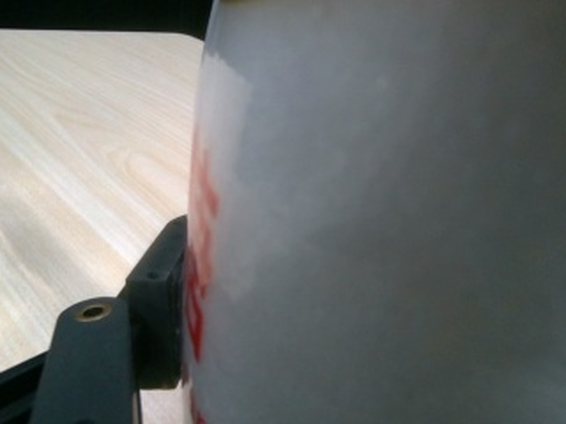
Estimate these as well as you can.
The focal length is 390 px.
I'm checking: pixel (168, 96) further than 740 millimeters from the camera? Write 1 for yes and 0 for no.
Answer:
0
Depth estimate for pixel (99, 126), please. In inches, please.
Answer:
About 12.5 inches.
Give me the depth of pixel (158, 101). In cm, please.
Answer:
Estimated at 38.9 centimeters.
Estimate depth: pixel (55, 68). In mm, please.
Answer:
Somewhere near 410 millimeters.
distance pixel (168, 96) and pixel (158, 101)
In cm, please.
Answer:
Close to 2.2 centimeters.
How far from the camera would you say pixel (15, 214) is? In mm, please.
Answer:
It's about 209 millimeters away.
